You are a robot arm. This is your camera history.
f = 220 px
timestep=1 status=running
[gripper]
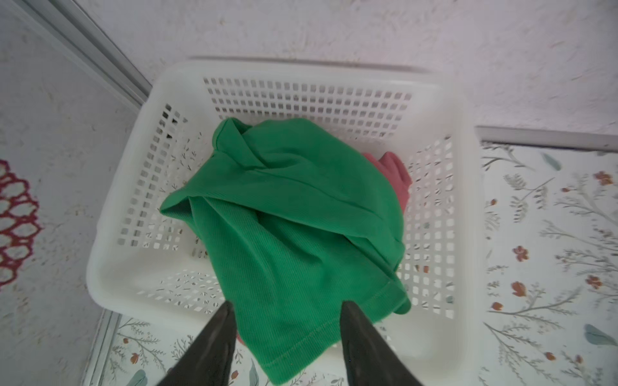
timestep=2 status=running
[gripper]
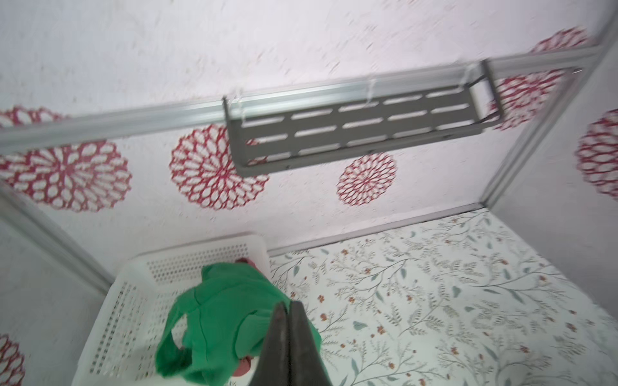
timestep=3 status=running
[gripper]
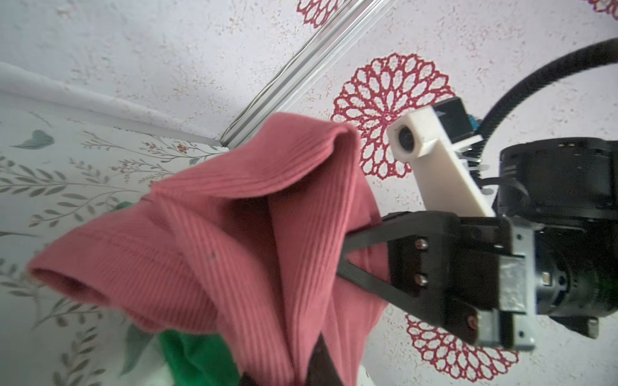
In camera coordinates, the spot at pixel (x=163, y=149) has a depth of 285 mm.
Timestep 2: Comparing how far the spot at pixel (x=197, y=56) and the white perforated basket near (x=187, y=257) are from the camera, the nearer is the spot at pixel (x=197, y=56).
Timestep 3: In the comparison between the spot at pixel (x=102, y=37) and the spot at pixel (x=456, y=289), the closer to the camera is the spot at pixel (x=456, y=289).
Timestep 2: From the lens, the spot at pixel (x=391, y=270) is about 575 mm away.
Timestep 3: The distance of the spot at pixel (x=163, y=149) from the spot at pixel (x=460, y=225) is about 321 mm.
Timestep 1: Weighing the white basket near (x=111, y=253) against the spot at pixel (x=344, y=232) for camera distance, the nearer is the spot at pixel (x=344, y=232).
